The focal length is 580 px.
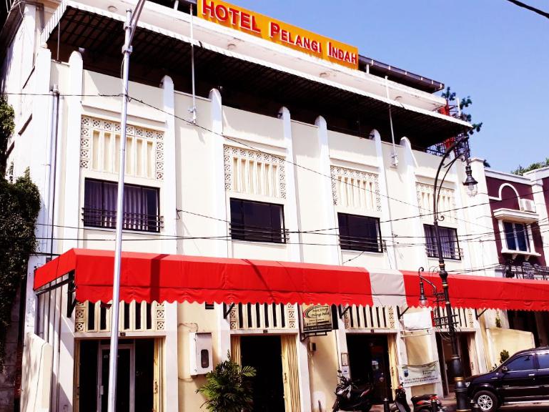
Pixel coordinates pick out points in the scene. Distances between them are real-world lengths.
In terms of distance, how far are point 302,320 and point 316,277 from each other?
331cm

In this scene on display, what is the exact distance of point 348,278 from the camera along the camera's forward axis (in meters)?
17.3

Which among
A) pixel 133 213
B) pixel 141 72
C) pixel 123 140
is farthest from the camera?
pixel 141 72

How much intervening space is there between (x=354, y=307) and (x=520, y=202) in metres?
12.1

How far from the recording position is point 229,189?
19.5m

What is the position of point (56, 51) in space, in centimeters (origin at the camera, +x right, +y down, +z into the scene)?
(-716, -507, 1920)

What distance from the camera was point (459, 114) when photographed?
2868cm

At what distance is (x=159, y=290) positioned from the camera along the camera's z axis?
14251 mm

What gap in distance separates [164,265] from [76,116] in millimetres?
5637

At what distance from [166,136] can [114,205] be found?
2.88 m

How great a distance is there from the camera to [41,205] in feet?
51.8

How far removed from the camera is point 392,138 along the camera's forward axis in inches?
948

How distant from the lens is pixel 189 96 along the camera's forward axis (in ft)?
64.3

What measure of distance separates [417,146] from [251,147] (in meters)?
11.0

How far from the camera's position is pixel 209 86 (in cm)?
2215

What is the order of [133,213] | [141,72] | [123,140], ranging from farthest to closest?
[141,72], [133,213], [123,140]

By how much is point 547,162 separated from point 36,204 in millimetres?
40562

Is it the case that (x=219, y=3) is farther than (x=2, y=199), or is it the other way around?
(x=219, y=3)

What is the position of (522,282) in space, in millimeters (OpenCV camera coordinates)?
(9163, 2808, 21569)

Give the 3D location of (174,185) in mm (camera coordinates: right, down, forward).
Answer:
(-3091, -632, 18102)

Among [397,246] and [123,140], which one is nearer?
[123,140]

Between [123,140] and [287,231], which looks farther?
[287,231]

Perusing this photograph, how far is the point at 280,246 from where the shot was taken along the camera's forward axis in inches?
791
